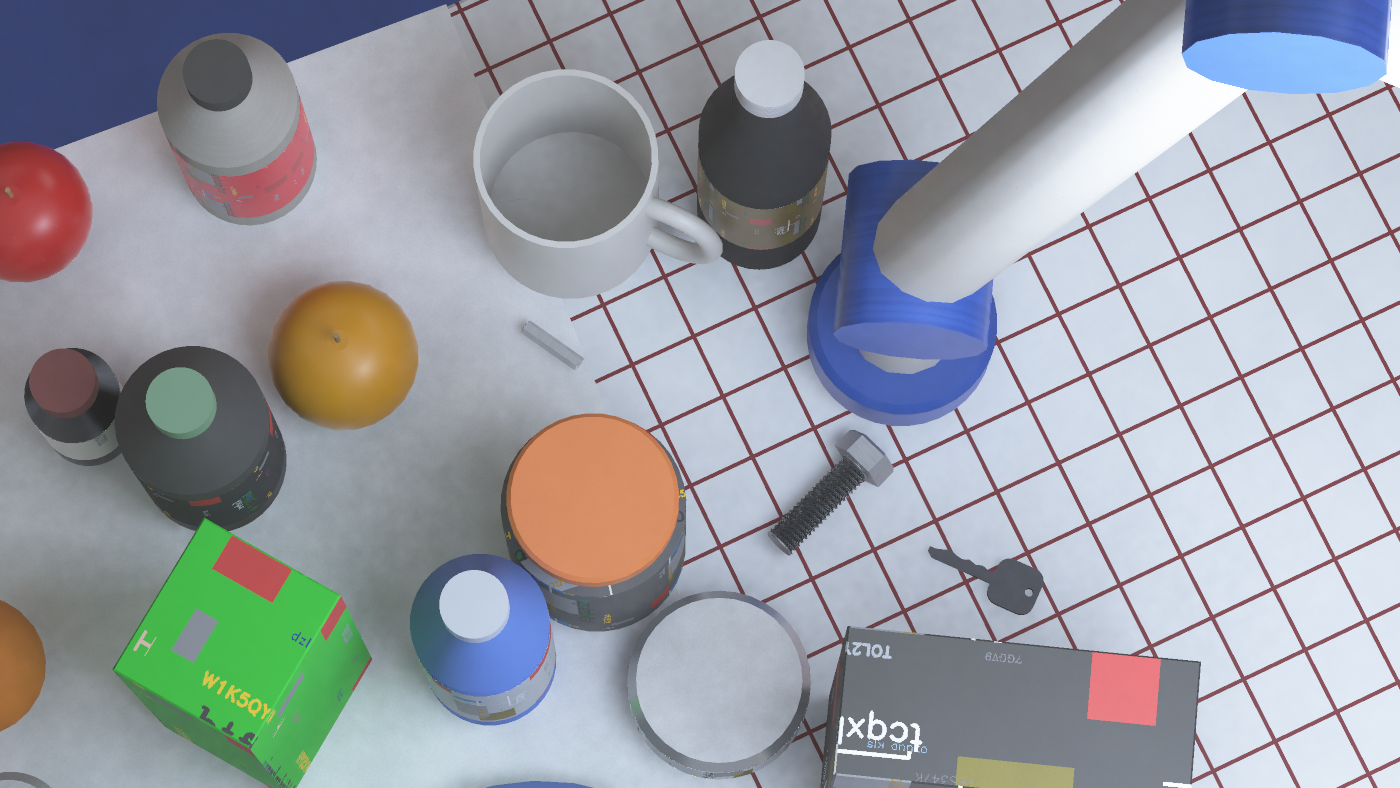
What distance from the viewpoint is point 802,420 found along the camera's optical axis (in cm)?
197.8

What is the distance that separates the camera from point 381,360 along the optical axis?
6.303 feet

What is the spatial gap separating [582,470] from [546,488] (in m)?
0.02

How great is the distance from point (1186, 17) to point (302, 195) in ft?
2.33

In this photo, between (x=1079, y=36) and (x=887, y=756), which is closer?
(x=887, y=756)

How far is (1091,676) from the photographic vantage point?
1.74m

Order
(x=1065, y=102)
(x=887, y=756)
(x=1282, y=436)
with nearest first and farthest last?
(x=1065, y=102) → (x=887, y=756) → (x=1282, y=436)

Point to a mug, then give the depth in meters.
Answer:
(577, 187), 1.996 meters

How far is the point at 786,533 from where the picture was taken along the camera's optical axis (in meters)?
1.95

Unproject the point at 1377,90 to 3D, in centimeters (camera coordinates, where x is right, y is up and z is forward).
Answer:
(33.0, 14.8, 201.4)

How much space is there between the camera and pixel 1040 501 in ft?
6.47

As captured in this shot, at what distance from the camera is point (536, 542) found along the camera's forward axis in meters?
1.83

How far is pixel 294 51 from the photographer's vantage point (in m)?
2.92

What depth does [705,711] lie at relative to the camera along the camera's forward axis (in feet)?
6.28

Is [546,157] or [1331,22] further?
[546,157]

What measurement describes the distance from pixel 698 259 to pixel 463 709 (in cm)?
24.0

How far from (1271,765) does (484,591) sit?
1.323 ft

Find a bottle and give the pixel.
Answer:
(201,438)

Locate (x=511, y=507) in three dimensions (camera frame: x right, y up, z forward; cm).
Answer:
(-8.4, -5.0, 183.8)
